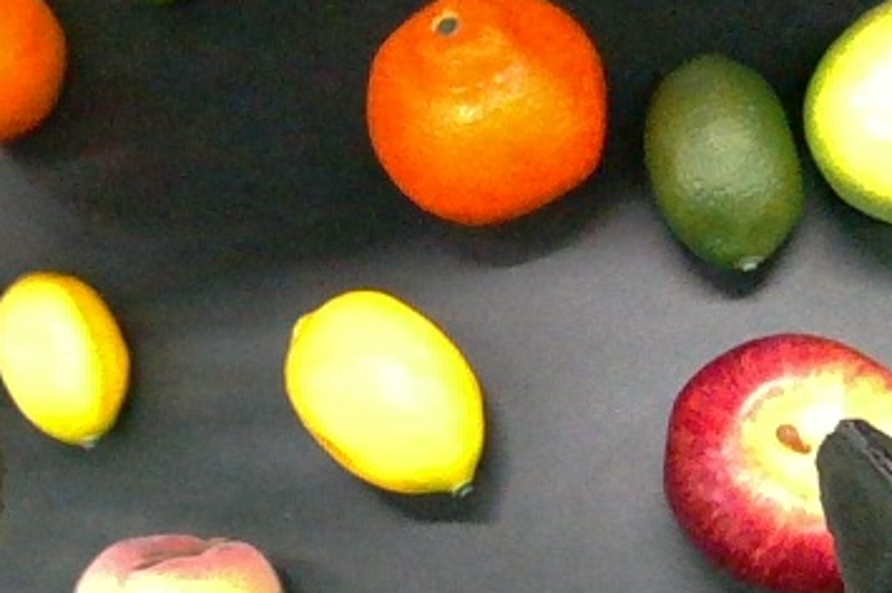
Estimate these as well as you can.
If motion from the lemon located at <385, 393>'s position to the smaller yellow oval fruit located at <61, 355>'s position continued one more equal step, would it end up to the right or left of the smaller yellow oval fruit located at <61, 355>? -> left
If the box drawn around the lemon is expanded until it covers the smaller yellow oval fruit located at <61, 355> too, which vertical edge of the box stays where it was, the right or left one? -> right
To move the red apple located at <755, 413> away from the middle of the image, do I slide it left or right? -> right
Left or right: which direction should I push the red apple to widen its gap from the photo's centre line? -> right
